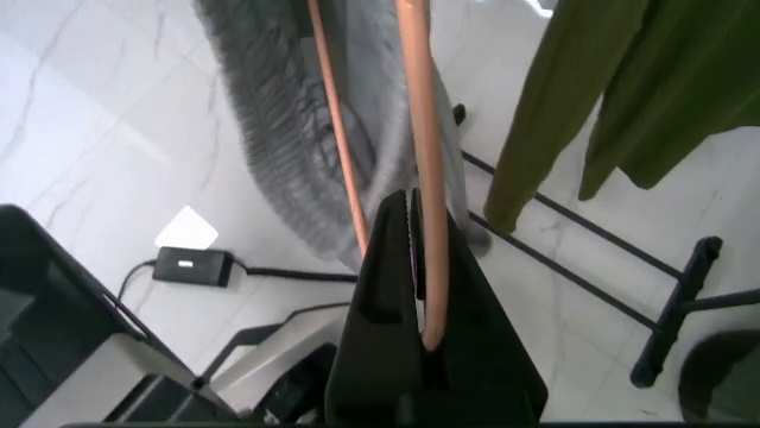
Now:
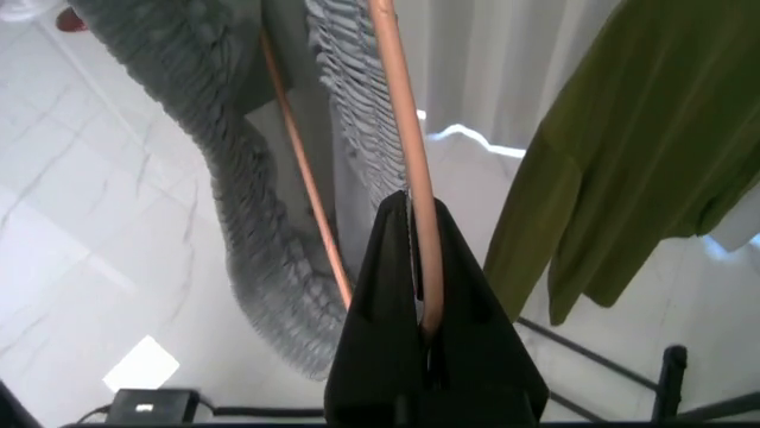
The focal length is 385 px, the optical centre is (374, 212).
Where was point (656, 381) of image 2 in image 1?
[681, 269]
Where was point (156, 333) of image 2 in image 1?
[191, 200]
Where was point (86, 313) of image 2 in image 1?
[123, 178]
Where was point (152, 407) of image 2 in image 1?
[192, 263]
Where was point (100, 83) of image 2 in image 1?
out of view
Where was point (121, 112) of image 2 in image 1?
out of view
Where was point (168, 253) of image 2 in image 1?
[193, 122]
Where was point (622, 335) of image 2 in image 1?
[656, 224]
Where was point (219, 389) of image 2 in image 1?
[251, 253]
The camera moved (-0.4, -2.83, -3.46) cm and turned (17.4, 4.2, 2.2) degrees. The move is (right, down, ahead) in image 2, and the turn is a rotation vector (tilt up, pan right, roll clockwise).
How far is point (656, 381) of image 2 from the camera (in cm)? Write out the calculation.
Match in image 1: (681, 269)
Lens distortion: too large to triangulate
Depth ≈ 93.1 cm
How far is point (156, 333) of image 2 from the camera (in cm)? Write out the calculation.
Match in image 1: (191, 200)
Lens distortion: small
With the camera's turn undone = (191, 200) rotated by (-17.4, -4.2, -2.2) degrees = (148, 330)
Disparity in x = 148 − 156 = -8 px, too small to triangulate
Depth ≈ 112.7 cm
